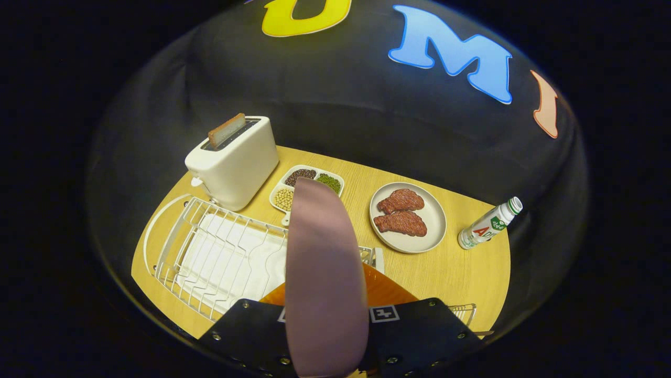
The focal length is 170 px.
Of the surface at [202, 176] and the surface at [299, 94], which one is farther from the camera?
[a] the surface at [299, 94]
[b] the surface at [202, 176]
a
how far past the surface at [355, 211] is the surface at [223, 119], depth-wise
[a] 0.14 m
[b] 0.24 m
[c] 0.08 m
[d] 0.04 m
a
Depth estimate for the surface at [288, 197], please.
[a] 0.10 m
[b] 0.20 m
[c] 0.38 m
c
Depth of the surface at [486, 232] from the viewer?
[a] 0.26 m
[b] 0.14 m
a
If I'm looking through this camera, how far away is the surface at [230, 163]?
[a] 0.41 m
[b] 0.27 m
b
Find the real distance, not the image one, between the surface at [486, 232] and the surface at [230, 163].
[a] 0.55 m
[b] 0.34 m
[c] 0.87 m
a
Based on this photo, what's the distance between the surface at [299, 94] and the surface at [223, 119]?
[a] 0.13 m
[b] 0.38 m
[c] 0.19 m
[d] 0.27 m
b
